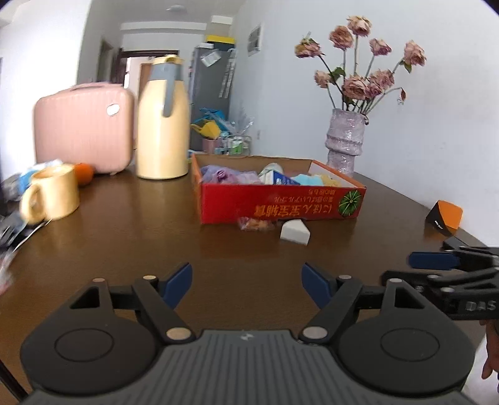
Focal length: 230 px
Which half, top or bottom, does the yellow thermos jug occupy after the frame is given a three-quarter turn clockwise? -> bottom
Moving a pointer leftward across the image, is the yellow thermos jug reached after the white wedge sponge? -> yes
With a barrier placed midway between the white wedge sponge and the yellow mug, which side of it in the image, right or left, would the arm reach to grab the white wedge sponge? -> right
